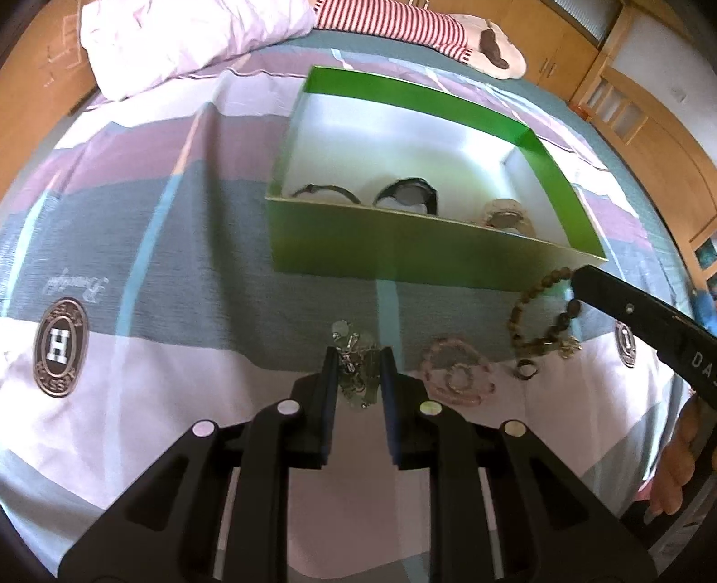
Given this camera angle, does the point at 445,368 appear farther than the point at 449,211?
No

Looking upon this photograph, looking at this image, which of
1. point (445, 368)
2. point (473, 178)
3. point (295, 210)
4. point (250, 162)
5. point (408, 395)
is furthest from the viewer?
point (473, 178)

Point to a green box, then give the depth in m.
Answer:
(402, 250), 0.165 m

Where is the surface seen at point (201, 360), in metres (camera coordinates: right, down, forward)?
(-0.096, 0.042, 0.148)

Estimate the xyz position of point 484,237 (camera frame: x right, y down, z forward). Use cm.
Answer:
(7.5, -3.2, 15.1)

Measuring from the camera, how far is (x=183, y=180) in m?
0.202

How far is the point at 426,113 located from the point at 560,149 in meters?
0.453

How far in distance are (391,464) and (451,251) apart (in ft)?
0.446

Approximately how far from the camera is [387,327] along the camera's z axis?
0.184m

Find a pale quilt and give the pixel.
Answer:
(189, 37)

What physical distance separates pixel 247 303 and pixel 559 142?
74.3 centimetres

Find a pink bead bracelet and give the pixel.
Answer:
(456, 375)

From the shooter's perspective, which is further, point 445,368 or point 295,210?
point 445,368

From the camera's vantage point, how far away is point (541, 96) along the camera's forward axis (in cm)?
76.2

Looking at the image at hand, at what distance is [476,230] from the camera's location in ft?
0.478

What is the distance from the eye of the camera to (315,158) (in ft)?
0.797

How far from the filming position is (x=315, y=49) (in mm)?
426

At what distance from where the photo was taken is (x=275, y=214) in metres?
0.133

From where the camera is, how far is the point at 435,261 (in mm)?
177

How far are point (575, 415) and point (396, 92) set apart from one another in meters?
0.367
